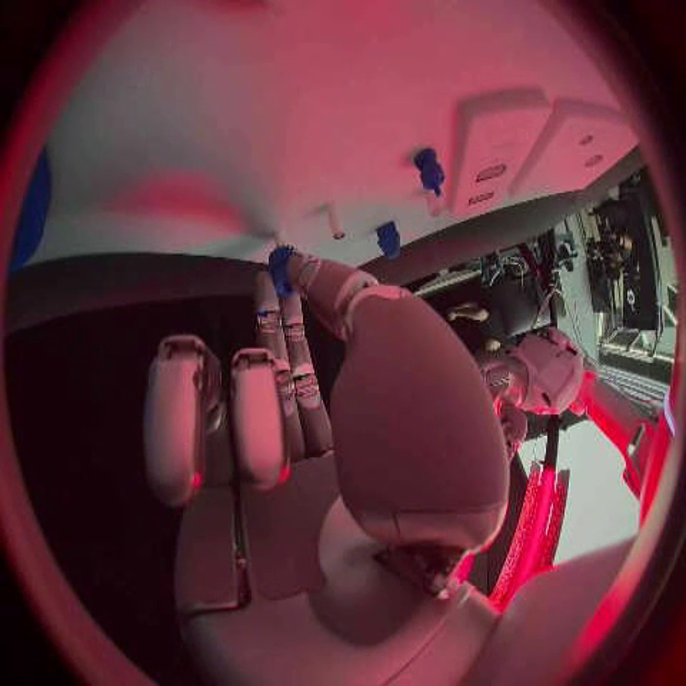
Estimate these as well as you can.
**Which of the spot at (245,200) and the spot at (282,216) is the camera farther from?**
spot at (282,216)

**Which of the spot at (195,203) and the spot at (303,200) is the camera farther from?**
spot at (303,200)

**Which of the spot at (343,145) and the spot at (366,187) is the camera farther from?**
spot at (366,187)

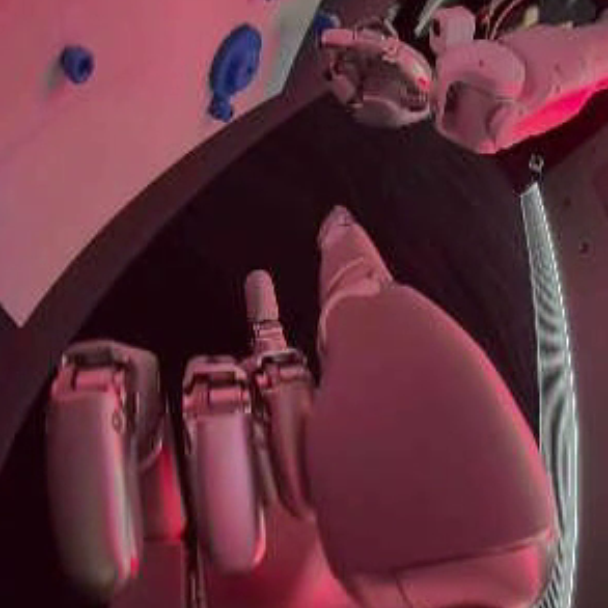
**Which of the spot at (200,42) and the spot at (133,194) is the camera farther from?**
spot at (133,194)

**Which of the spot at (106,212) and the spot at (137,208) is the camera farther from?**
spot at (137,208)

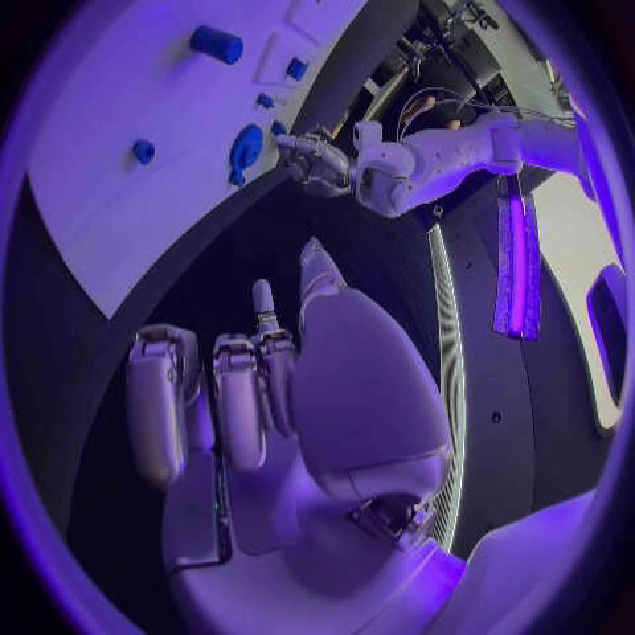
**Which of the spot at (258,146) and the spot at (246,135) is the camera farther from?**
spot at (258,146)

